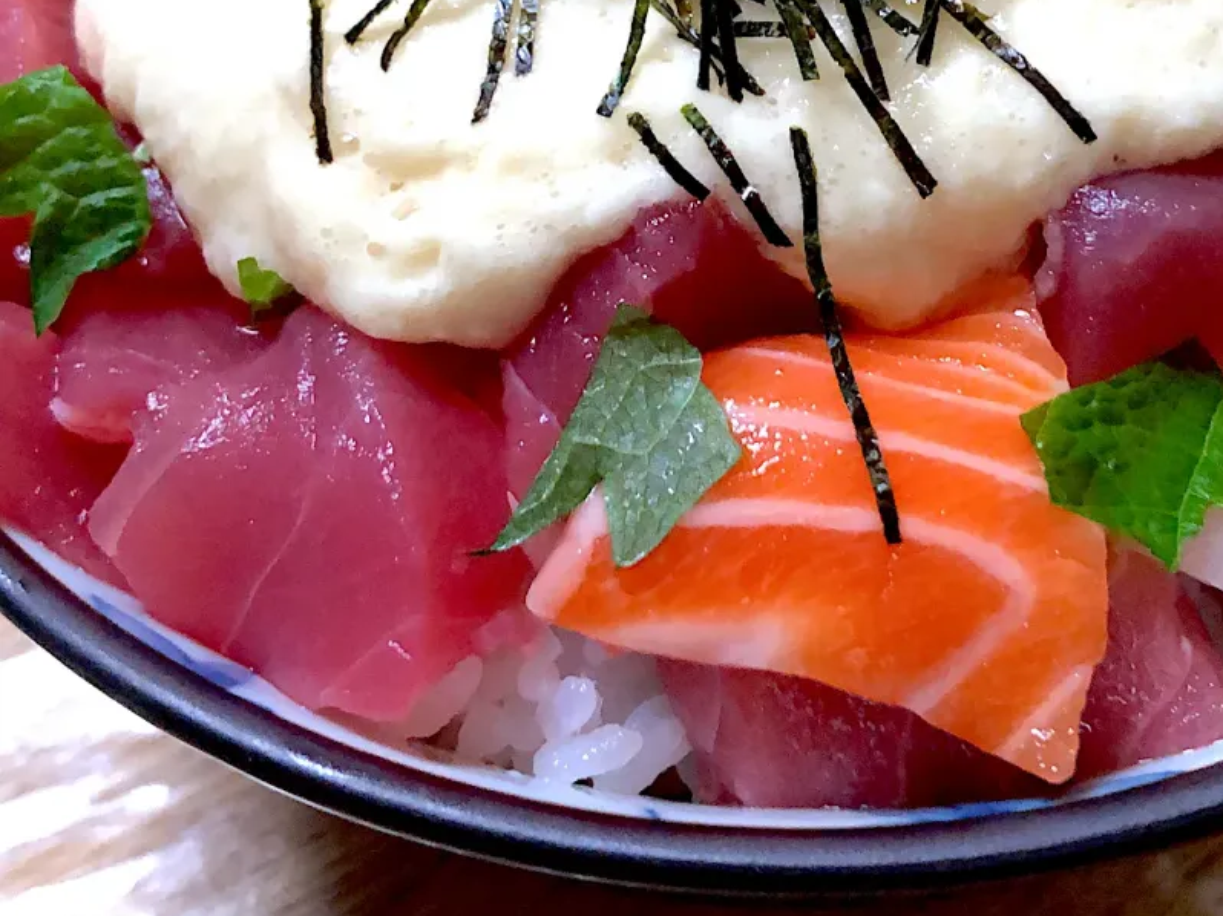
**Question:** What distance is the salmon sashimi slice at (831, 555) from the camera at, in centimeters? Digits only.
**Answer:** 23.4

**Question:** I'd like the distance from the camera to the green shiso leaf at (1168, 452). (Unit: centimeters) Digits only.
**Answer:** 24.1

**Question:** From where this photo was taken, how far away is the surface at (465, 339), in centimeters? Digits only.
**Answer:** 25.4

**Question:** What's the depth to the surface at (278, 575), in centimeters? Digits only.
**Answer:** 24.7

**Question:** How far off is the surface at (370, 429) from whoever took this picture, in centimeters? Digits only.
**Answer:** 24.9

